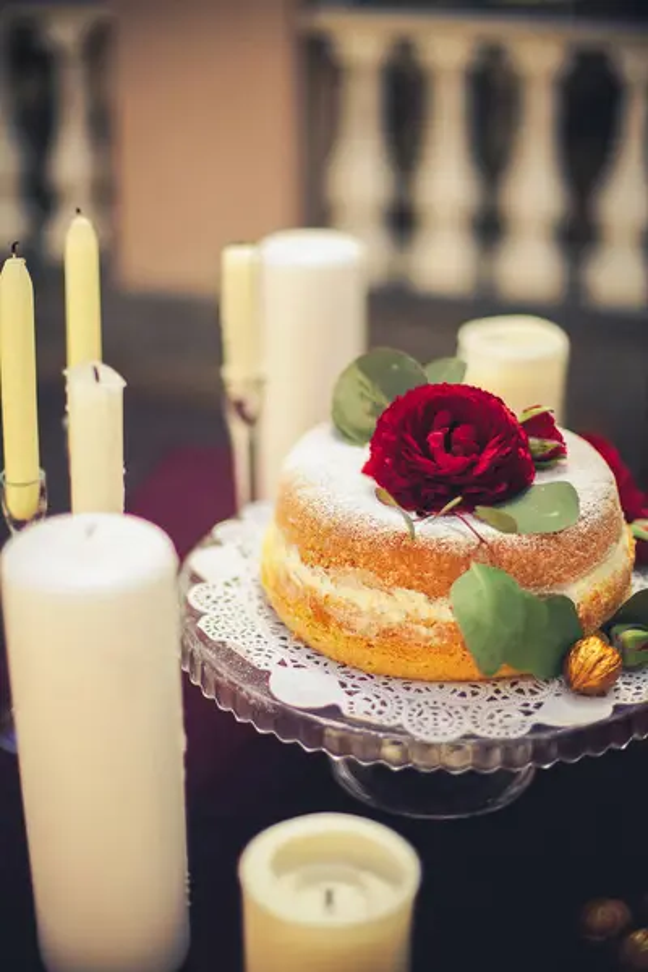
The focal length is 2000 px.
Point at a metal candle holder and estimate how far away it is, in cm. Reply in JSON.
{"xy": [245, 433], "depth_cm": 144.1}
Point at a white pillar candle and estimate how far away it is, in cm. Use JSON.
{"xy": [306, 334], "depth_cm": 139.6}
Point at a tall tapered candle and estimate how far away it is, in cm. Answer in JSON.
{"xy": [83, 292], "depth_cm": 114.1}
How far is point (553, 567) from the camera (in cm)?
116.5
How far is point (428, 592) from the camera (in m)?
1.158
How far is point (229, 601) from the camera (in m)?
1.246
